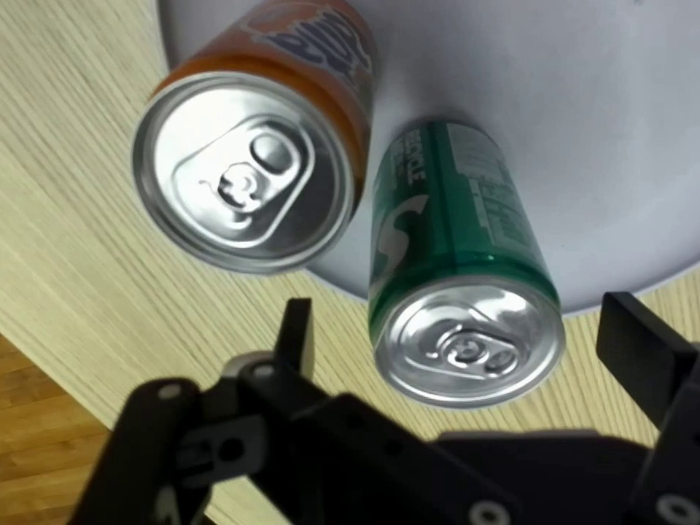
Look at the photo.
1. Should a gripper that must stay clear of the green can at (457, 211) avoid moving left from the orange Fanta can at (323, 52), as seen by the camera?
no
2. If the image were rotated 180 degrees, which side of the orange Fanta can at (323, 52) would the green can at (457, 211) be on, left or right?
left
